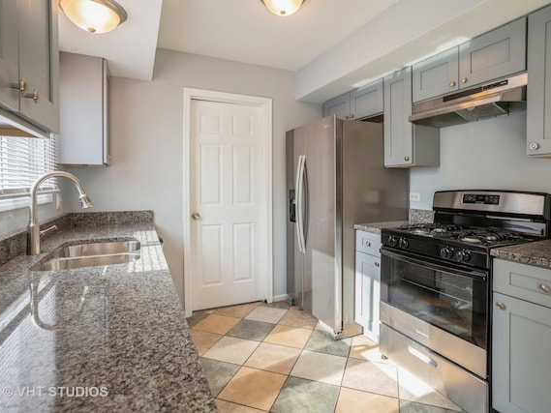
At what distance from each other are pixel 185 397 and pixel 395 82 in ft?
8.58

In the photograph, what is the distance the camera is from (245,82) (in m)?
3.14

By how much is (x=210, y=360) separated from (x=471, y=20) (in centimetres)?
271

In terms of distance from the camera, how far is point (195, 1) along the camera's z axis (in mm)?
2102

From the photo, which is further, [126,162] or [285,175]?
[285,175]

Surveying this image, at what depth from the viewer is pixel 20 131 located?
3.56ft

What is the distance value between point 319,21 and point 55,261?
233cm

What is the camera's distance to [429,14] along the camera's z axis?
1826 millimetres

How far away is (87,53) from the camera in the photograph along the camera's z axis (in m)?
2.24

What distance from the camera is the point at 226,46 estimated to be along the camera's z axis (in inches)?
110

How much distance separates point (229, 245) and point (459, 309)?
212 centimetres

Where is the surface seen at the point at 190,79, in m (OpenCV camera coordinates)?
(-0.80, -1.20, 2.94)

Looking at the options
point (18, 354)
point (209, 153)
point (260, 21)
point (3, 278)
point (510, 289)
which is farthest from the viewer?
point (209, 153)

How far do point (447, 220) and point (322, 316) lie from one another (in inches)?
51.0

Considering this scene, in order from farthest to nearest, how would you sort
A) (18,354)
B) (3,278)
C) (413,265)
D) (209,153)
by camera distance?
(209,153)
(413,265)
(3,278)
(18,354)

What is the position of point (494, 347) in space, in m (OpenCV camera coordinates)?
(1.11, 0.72, 1.55)

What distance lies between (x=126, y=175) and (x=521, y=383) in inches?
119

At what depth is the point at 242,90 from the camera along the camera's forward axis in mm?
3130

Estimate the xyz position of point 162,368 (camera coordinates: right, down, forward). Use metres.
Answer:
(-0.20, 0.29, 0.55)

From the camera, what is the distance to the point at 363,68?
7.92 feet

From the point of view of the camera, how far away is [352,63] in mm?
2477

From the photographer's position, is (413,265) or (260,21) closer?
(413,265)

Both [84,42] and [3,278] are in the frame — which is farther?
[84,42]
